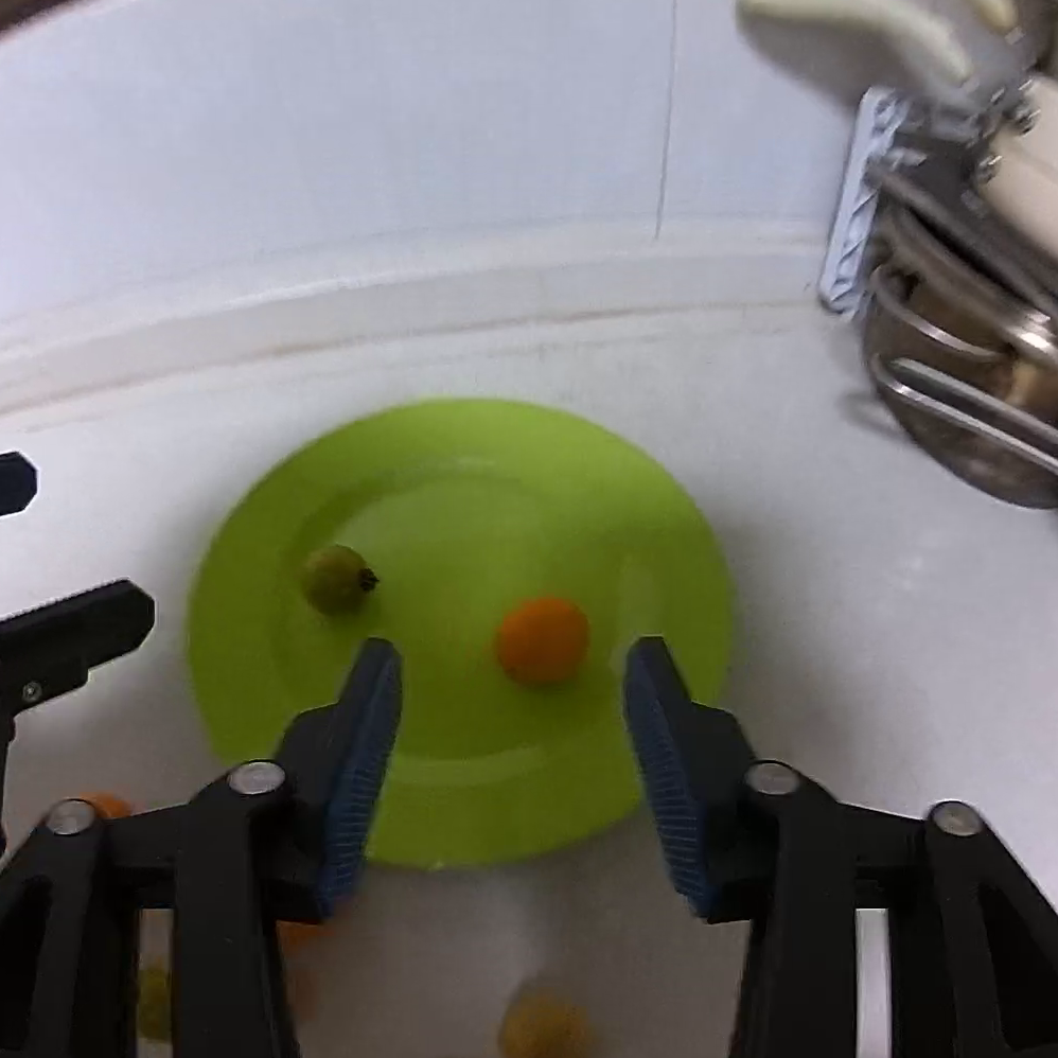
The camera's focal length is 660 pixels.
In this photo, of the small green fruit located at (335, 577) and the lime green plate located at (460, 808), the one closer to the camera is the lime green plate.
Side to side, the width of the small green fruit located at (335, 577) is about 2.8 cm.
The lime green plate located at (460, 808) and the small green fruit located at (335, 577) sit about 10.1 cm from each other.
